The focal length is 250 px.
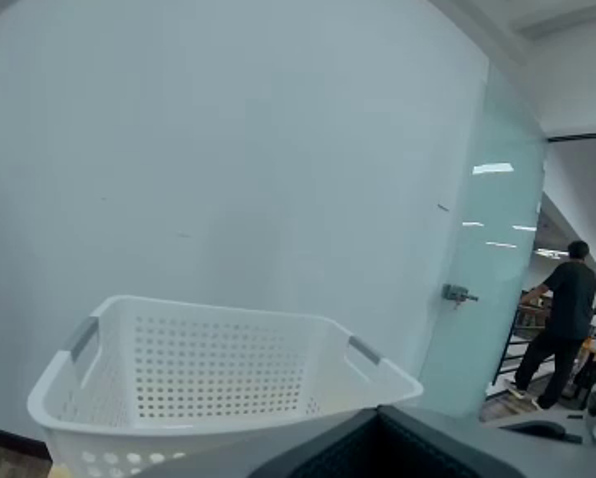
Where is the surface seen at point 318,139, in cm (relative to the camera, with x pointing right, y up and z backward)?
(6.2, 36.2, -90.4)

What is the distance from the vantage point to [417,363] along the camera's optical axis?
45.46 inches

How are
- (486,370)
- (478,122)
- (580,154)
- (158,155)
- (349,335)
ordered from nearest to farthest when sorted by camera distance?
(349,335) < (158,155) < (478,122) < (486,370) < (580,154)

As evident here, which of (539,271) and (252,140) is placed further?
(539,271)

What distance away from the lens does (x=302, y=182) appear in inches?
35.51

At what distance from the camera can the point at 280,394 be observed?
41.1 cm

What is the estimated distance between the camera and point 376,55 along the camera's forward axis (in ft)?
3.040

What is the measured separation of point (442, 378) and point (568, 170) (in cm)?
255.8

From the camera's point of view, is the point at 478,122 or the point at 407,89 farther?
the point at 478,122

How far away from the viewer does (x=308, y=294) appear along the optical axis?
939mm

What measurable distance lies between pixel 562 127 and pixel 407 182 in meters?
1.492

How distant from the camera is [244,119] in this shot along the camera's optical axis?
0.833m

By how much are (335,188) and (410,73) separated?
2.195 feet

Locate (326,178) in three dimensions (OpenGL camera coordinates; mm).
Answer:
(100, 222, -924)

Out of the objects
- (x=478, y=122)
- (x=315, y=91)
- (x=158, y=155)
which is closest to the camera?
(x=158, y=155)

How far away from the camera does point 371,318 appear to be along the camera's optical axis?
3.357 feet

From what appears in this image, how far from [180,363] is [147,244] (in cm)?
54.3

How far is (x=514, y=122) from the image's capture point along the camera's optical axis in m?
1.131

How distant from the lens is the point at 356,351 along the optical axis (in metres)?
0.343

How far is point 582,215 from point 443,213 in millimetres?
2896

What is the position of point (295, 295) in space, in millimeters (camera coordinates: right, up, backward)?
(-14, -209, -923)

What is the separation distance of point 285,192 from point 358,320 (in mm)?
601
